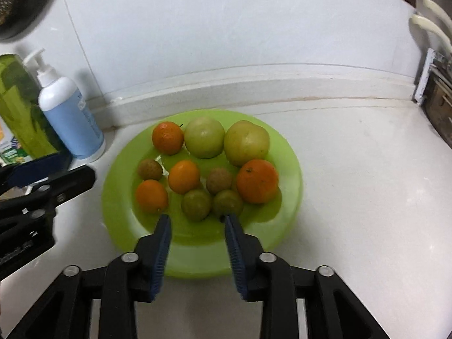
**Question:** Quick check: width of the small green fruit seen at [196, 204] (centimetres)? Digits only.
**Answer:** 3

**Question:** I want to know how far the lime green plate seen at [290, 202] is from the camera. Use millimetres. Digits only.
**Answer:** 171

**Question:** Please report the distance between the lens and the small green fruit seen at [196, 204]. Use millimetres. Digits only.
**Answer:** 178

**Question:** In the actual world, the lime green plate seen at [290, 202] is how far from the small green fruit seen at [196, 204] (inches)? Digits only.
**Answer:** 3

